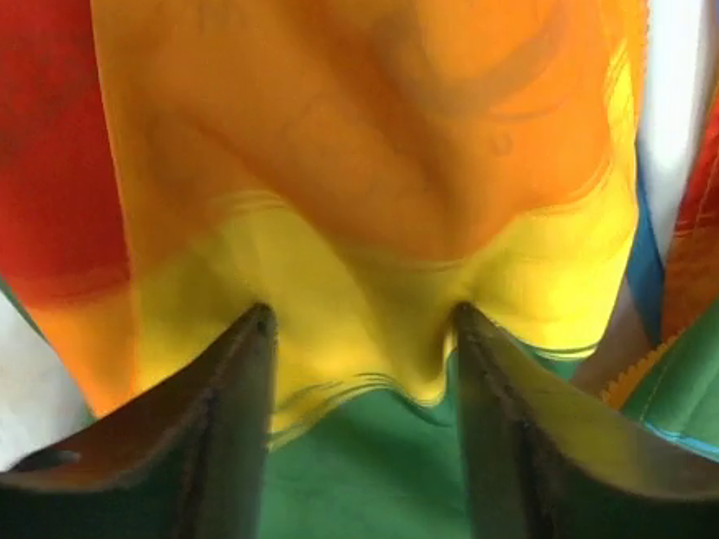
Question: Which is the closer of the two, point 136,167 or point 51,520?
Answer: Point 51,520

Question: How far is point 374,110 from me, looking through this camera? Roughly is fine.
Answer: 14 cm

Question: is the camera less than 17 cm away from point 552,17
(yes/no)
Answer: Yes

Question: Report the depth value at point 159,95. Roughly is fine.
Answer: 13 cm

